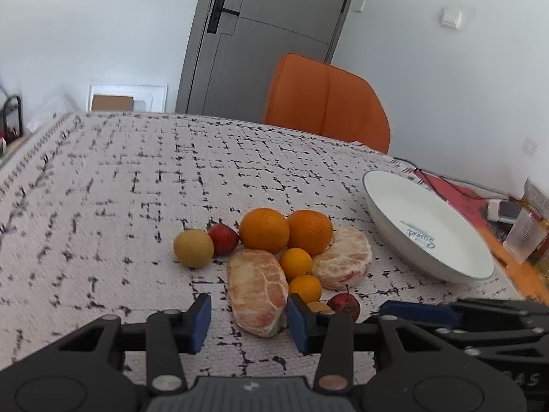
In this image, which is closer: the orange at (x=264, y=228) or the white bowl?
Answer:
The orange
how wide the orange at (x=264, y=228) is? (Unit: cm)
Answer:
About 3.7 cm
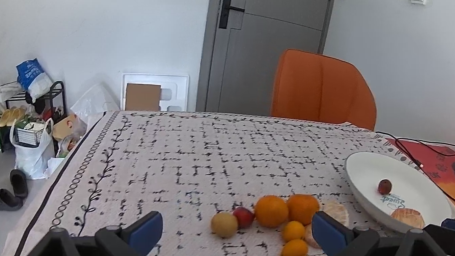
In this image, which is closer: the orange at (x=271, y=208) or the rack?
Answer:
The orange
